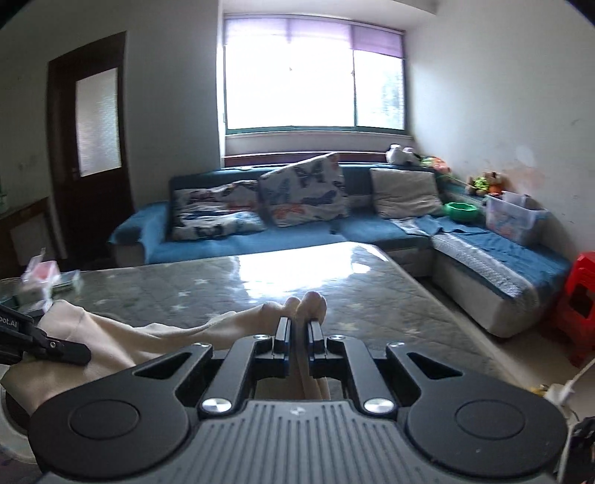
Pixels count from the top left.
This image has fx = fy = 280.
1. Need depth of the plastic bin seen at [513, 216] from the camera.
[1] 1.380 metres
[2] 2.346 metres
[1]
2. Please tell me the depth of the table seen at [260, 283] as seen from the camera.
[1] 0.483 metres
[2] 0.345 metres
[1]
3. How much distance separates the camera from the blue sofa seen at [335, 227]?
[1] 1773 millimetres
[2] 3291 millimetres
[1]
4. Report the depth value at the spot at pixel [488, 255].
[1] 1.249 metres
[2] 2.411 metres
[1]
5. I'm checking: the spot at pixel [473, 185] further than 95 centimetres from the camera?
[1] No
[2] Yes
[2]
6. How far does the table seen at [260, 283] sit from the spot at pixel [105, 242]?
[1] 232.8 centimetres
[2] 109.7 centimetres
[1]
